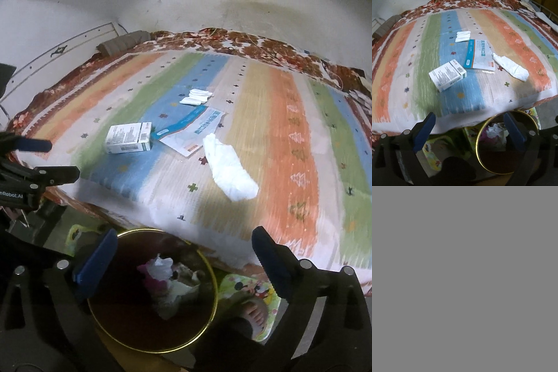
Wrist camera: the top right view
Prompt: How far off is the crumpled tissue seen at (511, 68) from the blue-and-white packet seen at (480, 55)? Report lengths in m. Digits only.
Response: 0.121

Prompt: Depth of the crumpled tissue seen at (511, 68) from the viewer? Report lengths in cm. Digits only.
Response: 28.7

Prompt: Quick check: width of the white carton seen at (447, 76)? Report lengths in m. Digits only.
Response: 0.097

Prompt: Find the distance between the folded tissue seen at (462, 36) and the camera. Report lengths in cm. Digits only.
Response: 37.0

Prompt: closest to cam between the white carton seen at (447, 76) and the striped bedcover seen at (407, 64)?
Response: white carton

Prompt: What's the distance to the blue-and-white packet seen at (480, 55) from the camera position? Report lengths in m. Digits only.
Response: 0.325

